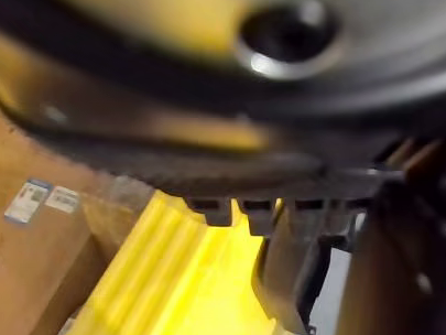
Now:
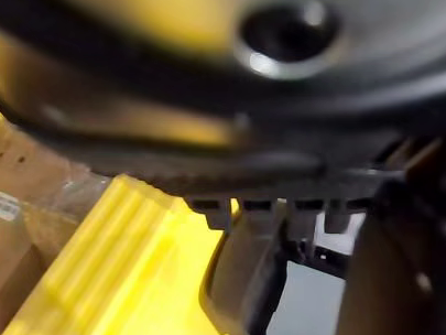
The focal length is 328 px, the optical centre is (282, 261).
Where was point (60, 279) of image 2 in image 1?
[124, 269]
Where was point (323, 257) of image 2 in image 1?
hidden
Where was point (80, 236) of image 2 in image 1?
[142, 225]
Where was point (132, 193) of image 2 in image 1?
hidden
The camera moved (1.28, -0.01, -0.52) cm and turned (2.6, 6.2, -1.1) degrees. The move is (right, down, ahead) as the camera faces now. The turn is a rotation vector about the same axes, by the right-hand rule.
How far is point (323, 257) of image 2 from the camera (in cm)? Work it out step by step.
In image 1: hidden, so can't triangulate
Depth: about 64.7 cm
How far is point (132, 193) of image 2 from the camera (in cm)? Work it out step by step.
In image 1: hidden, so can't triangulate
Depth: about 18.8 cm
